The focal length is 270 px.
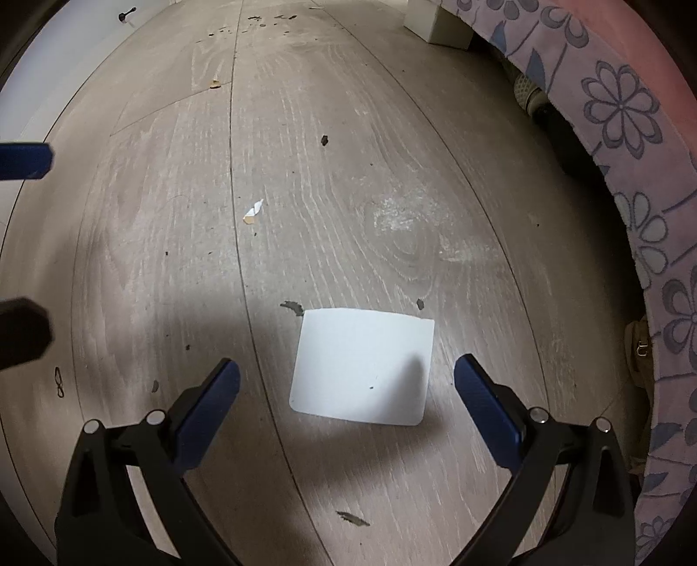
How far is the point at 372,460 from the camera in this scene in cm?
13.8

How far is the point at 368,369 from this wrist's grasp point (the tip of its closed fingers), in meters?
0.030

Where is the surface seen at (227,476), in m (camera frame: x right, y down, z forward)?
(-0.078, 0.122, 0.129)

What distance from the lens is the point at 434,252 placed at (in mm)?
180

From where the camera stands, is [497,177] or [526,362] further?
[497,177]

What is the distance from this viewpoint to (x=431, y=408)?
0.490ft

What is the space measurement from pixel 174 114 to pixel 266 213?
8.65 inches

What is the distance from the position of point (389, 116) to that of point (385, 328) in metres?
0.206

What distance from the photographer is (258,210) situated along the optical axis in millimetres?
181

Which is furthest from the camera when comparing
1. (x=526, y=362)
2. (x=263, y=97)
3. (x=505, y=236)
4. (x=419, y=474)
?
(x=263, y=97)

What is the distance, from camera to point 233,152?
0.656 ft

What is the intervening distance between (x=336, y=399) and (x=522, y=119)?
0.403 m

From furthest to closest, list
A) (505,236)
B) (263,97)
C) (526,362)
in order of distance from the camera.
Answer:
1. (263,97)
2. (505,236)
3. (526,362)

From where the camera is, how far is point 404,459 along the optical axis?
139mm

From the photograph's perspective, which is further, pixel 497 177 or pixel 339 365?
pixel 497 177

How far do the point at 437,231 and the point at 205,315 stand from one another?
0.174m

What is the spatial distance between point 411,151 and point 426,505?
0.909 feet

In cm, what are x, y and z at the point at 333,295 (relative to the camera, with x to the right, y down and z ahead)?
(-0.8, 0.4, 16.8)

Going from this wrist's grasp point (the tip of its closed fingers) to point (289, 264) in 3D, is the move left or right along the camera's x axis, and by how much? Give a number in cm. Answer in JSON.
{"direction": "left", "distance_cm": 3.9}

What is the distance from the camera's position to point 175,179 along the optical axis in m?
0.191

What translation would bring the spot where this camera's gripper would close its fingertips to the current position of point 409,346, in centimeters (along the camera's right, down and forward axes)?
(3.8, -0.1, 3.1)

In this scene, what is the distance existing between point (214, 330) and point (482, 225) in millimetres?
212

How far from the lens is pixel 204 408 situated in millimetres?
85

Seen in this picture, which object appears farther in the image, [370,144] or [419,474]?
[370,144]

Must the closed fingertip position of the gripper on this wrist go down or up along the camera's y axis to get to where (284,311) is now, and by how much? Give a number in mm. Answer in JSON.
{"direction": "up", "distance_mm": 23}

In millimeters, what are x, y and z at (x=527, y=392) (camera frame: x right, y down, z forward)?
(134, 77, 154)

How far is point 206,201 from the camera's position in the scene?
184 millimetres
